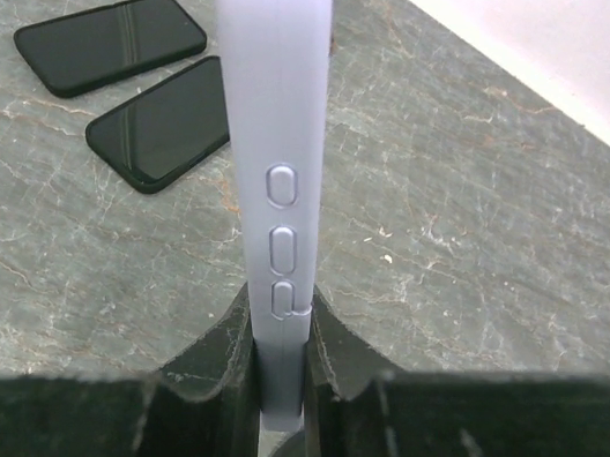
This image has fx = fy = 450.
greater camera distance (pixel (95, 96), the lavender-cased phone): Pixel (95, 96)
